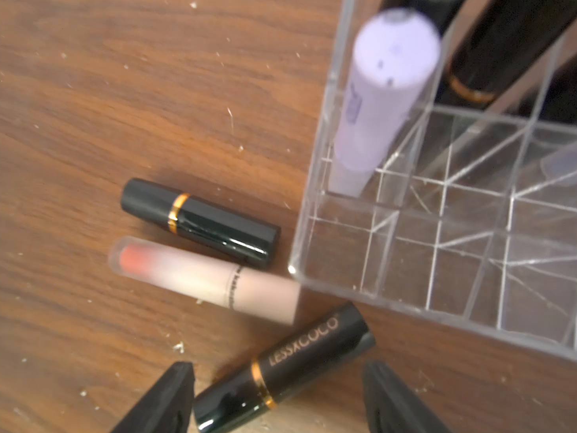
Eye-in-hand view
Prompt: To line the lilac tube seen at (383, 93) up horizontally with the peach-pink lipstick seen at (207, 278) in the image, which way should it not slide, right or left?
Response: right

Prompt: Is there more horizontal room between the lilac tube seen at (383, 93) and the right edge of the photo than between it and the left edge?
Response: no

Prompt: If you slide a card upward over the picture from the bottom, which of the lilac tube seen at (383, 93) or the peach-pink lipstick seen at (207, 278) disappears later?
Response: the lilac tube

